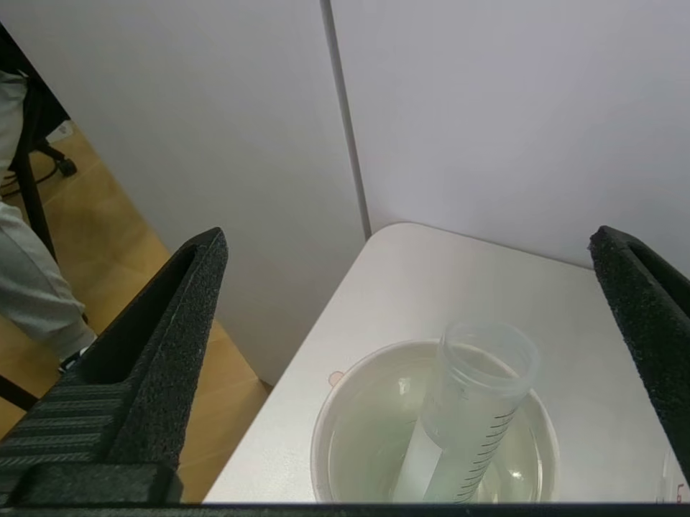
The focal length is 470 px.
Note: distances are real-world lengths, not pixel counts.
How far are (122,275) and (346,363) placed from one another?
1427mm

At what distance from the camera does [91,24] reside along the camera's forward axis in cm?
41.8

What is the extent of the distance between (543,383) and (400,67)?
0.656 ft

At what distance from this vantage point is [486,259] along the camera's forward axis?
0.321 meters

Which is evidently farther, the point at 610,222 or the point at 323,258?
the point at 323,258

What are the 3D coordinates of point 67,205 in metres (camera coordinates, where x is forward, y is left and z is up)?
(1.839, 1.064, 0.207)

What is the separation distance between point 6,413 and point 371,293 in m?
1.375

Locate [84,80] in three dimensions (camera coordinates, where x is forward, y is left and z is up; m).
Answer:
(0.507, 0.278, 0.190)

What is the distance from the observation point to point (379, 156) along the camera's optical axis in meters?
0.326

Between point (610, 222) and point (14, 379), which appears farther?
point (14, 379)

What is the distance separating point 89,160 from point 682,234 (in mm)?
2199

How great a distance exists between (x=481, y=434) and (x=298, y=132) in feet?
0.887

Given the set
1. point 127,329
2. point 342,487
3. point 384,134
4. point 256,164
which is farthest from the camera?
point 256,164

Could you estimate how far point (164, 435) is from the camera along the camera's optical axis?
8.7 centimetres

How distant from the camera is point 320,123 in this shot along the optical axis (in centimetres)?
34.0

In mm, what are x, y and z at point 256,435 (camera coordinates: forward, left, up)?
(270, 51, -102)

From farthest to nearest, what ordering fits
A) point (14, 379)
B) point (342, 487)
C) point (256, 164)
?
point (14, 379) → point (256, 164) → point (342, 487)

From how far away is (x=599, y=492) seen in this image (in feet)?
0.725

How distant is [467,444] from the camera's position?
16.5 cm

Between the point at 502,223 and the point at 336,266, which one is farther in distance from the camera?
the point at 336,266

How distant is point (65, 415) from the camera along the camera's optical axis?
0.233 ft

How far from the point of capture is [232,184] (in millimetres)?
499

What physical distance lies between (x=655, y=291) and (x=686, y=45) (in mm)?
152
